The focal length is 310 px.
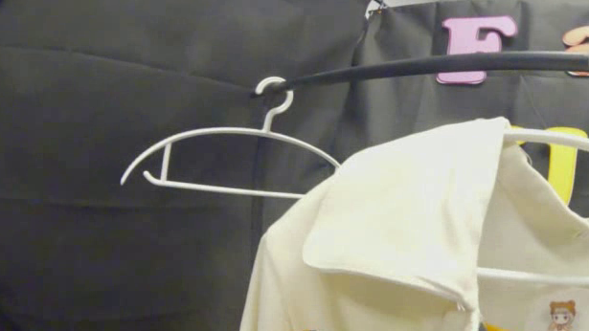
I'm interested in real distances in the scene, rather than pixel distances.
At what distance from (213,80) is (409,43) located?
0.773 m

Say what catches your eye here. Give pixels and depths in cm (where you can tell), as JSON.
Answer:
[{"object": "empty hanger", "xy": [217, 161]}, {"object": "white hanger", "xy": [577, 143]}, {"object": "black rail", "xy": [454, 64], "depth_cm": 22.4}]

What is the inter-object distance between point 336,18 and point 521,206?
1.311 m

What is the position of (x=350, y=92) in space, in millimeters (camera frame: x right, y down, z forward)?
(211, -336, 1189)

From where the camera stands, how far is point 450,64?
0.227m

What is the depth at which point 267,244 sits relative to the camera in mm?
157

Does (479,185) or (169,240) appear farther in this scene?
(169,240)

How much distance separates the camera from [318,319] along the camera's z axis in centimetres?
14.0

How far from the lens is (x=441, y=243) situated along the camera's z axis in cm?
9.1

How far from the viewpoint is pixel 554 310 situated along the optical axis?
13.4 cm

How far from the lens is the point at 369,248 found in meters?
0.106

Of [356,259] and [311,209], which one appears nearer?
[356,259]

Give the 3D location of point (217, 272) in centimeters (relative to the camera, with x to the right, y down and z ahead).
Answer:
(-27.6, 38.5, 94.5)

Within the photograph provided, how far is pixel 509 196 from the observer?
14.4cm

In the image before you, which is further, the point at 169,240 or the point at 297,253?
the point at 169,240

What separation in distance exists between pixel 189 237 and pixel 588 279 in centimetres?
95.8

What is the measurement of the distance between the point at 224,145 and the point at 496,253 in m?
0.865

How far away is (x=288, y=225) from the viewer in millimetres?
158
